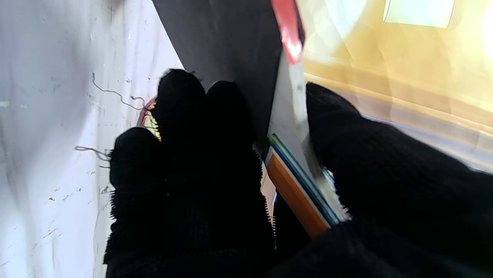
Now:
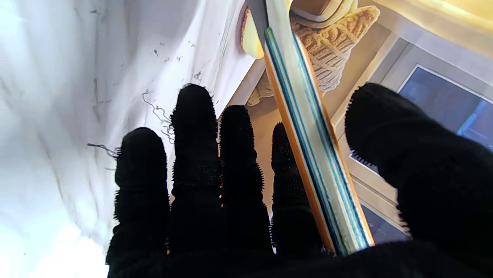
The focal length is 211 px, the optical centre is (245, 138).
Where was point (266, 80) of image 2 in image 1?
hidden
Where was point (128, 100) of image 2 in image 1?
[28, 251]
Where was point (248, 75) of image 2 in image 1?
hidden
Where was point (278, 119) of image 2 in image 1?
hidden
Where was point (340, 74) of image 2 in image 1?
hidden
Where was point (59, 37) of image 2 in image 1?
out of view
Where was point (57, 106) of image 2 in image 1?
out of view
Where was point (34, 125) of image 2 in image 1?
out of view
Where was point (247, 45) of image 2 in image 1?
hidden
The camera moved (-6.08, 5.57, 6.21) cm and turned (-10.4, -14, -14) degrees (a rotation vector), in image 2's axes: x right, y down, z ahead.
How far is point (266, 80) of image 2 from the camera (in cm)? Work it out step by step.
Same point in image 1: hidden, so can't triangulate
Estimated depth ≈ 50.8 cm
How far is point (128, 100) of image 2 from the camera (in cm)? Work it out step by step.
Same point in image 1: (28, 251)
Lens distortion: too large to triangulate
Estimated depth ≈ 20.0 cm
